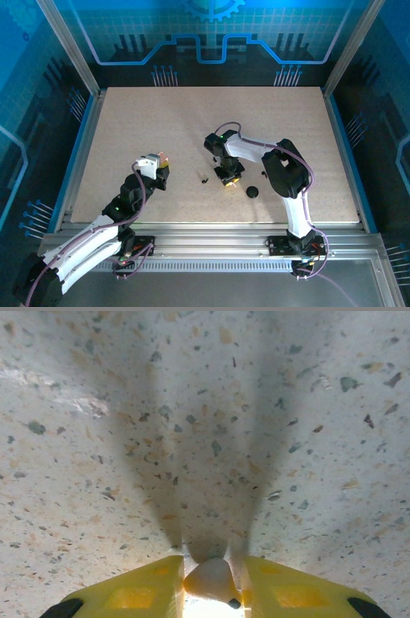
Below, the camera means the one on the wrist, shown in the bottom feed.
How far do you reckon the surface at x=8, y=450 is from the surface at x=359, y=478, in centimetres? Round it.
9 centimetres

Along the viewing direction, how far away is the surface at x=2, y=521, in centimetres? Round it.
8 centimetres

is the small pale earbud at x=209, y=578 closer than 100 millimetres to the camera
yep

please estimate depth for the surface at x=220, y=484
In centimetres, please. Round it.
8 centimetres

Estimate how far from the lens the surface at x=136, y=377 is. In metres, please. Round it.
0.06 metres

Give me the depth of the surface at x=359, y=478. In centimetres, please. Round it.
8 centimetres

